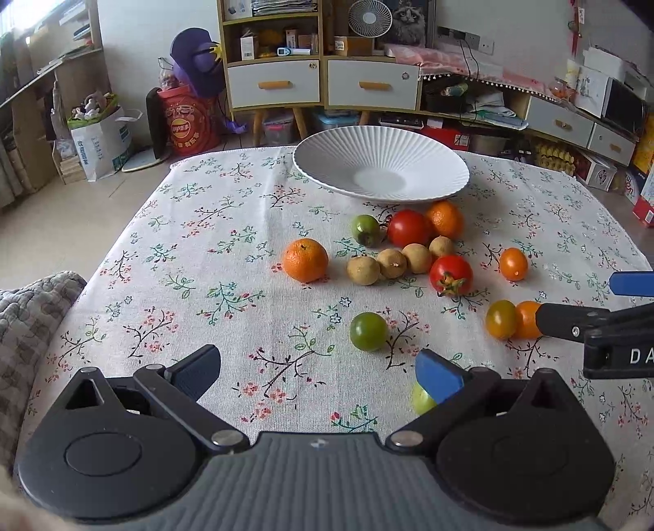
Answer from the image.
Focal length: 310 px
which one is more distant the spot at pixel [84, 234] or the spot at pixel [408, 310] I think the spot at pixel [84, 234].
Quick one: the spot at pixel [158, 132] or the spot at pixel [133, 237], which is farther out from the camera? My answer is the spot at pixel [158, 132].
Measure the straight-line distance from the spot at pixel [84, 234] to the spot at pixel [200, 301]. Looks like 105.0 centimeters.
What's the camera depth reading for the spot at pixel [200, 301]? Approximately 24.3 centimeters.
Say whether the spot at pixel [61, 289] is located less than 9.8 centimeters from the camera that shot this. no
